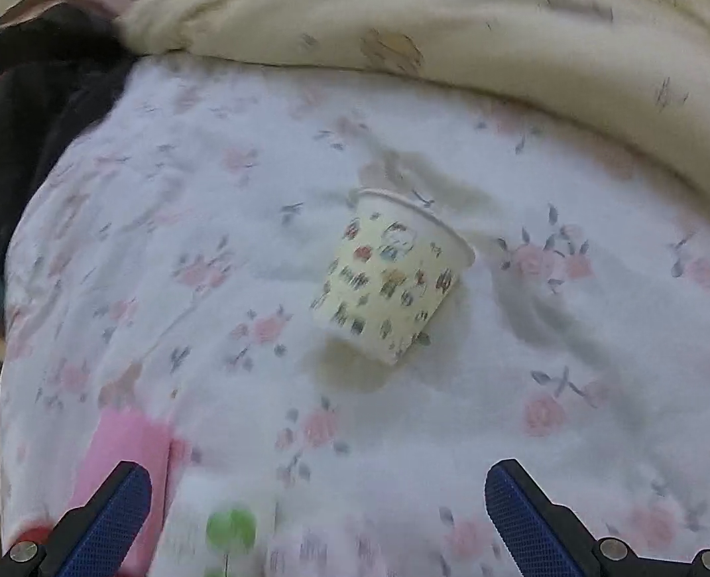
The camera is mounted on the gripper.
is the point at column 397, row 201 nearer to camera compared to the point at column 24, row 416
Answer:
Yes
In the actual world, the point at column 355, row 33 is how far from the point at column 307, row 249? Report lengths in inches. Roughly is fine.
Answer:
About 7 inches
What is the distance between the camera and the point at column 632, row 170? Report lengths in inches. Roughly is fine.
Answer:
About 8 inches
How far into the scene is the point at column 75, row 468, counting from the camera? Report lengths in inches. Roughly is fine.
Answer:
About 10 inches
